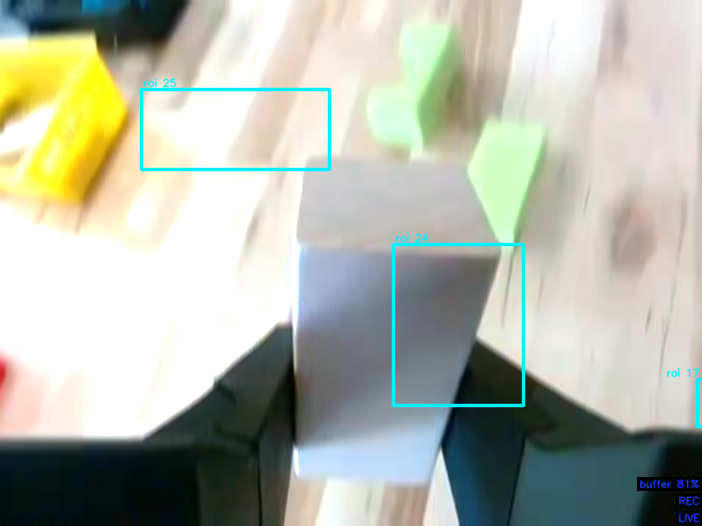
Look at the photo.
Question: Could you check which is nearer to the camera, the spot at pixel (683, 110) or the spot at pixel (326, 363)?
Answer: The spot at pixel (326, 363)

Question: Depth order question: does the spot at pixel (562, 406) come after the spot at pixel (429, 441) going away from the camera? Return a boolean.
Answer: False

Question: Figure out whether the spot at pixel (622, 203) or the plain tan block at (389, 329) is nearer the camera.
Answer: The plain tan block at (389, 329)

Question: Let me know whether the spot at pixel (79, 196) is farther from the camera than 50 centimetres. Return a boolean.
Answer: False

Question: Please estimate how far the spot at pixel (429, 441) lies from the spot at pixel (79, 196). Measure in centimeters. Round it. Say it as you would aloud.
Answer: Thirty-three centimetres

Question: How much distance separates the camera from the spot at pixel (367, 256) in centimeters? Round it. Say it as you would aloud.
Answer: Seven centimetres

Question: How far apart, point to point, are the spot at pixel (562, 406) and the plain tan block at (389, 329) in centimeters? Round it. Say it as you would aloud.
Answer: Three centimetres

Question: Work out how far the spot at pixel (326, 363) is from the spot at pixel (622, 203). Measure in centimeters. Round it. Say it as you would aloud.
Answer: Twenty centimetres

